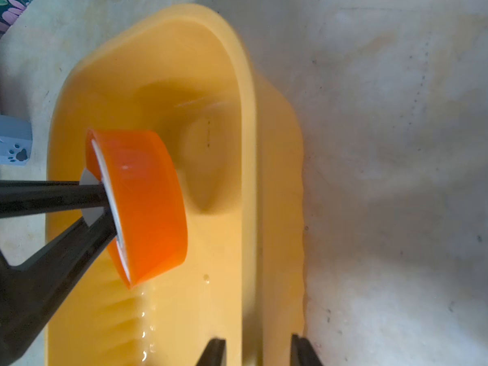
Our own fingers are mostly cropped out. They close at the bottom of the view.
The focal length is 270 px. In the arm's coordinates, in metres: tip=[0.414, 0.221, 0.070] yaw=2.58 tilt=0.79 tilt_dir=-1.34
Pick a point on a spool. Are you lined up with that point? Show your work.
Spool: at (147, 201)
Where the gripper would land if lowered straight down: (311, 310)
Error right in the picture ≈ -0.054 m
Error up in the picture ≈ 0.051 m
Picture right, in the arm's axes = (cos(yaw), sin(yaw)) = (cos(2.58), sin(2.58)) = (-0.846, 0.533)
Picture up, in the arm's axes = (-sin(yaw), cos(yaw)) = (-0.533, -0.846)
Move = error right × picture right + error up × picture up = -0.054 × (-0.846, 0.533) + 0.051 × (-0.533, -0.846) = (0.019, -0.072) m
Target = tip + move = (0.414, 0.221) + (0.019, -0.072) = (0.433, 0.149) m
Distance to move = √(0.019² + (-0.072)²) = 0.074 m
Lined up (within 0.02 m)? 0.074 ≥ 0.02, so no
